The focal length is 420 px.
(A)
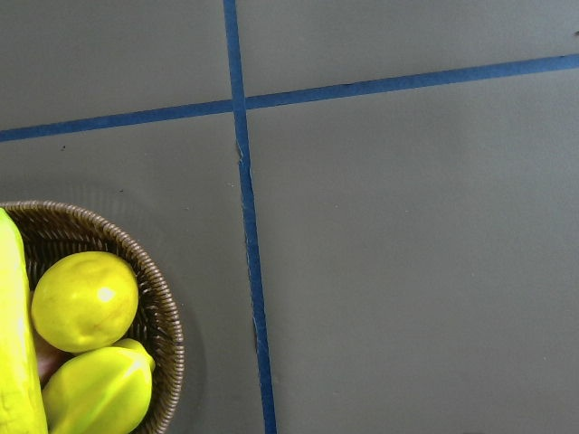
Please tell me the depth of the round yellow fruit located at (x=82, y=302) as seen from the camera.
Around 11 in.
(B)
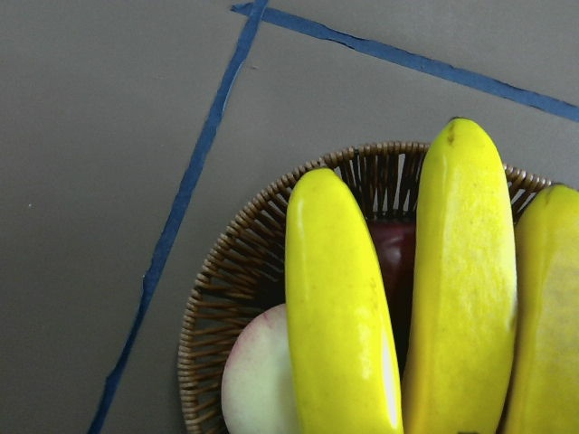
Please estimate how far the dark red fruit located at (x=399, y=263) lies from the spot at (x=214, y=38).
Roughly 8 in in a straight line.
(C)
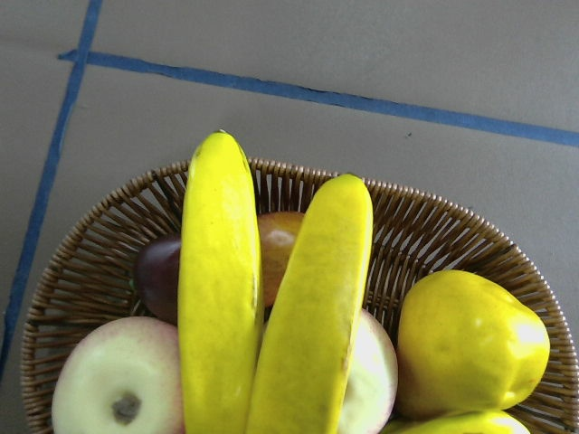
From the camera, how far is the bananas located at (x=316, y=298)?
Estimated at 7 in.
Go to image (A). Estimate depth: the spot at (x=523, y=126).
Somewhere near 12 in.
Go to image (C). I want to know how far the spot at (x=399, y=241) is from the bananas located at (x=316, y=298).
That's roughly 4 in.
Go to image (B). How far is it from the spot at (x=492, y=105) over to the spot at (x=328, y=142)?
About 4 in.
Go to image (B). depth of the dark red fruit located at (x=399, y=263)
About 8 in.
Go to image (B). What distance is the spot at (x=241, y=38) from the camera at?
11 in.
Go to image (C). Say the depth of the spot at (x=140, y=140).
That's 12 in.
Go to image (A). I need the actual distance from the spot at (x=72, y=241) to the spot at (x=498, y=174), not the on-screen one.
Estimated: 14 in.
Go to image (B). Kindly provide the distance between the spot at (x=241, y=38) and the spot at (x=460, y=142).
Approximately 7 in.
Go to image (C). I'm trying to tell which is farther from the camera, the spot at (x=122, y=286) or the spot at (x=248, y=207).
It would be the spot at (x=122, y=286).
